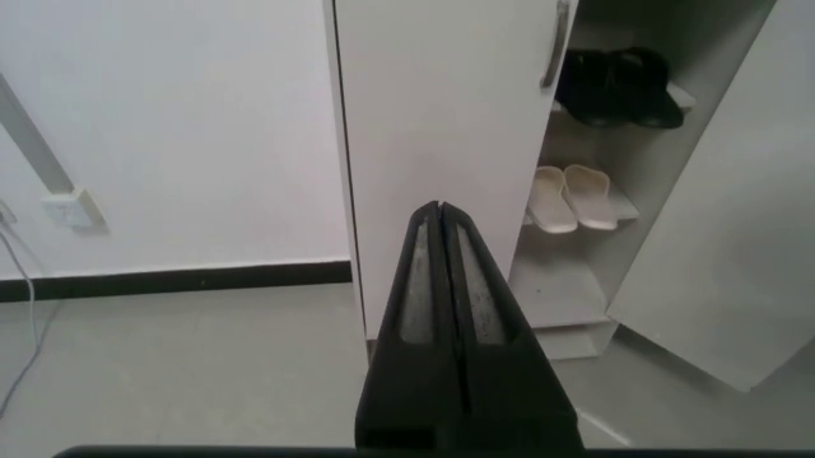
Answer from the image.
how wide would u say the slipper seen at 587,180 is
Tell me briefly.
Somewhere near 0.073 m.
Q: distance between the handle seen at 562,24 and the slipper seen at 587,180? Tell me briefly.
Best guess: 0.385 m.
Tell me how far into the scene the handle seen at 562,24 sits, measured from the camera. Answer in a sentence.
I'd say 0.423 m.
